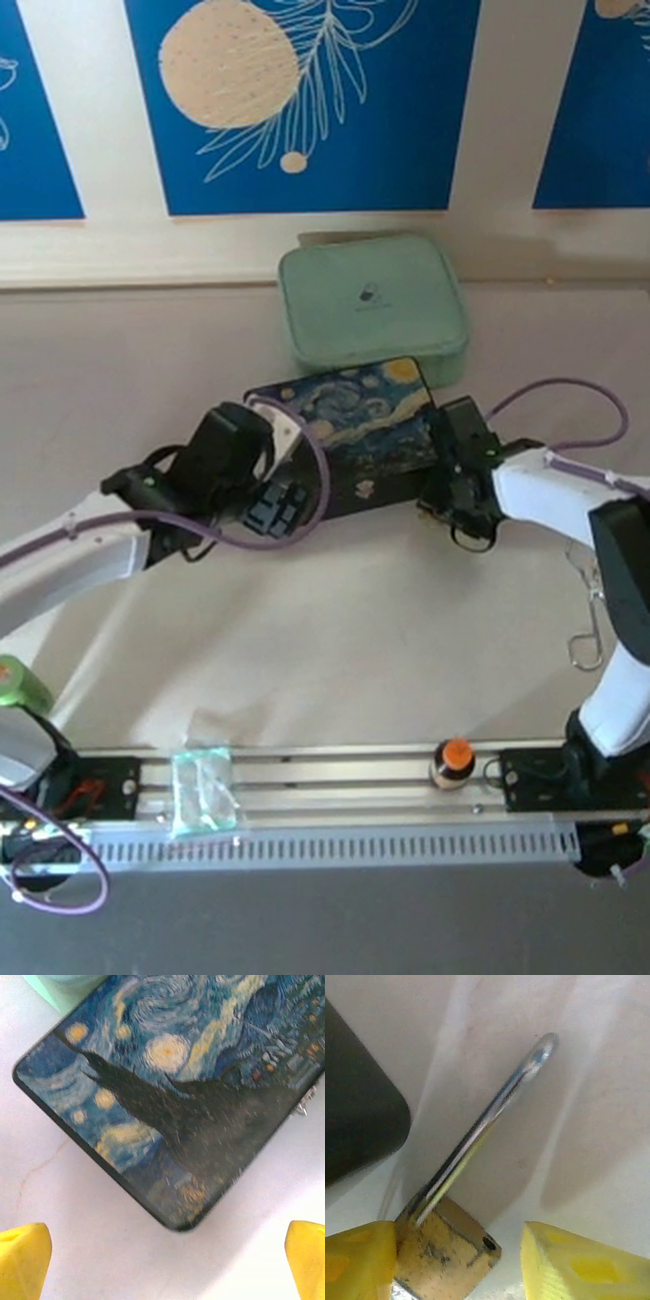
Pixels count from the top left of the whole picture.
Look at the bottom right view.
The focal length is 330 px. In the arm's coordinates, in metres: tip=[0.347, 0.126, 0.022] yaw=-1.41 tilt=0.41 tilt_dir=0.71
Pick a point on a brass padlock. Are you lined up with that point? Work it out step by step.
Brass padlock: at (444, 1254)
Where the gripper would land: (459, 1237)
Error right in the image ≈ -0.003 m
Error up in the image ≈ -0.002 m
Image right, in the arm's axes = (cos(yaw), sin(yaw)) = (cos(-1.41), sin(-1.41)) = (0.160, -0.987)
Image up, in the arm's axes = (-sin(yaw), cos(yaw)) = (0.987, 0.160)
Move = error right × image right + error up × image up = -0.003 × (0.160, -0.987) + (-0.002) × (0.987, 0.160) = (-0.002, 0.003) m
Goal = tip + move = (0.347, 0.126) + (-0.002, 0.003) = (0.345, 0.129) m
Distance to move = √((-0.002)² + 0.003²) = 0.004 m
Lined up (within 0.02 m)? 0.004 < 0.02, so yes
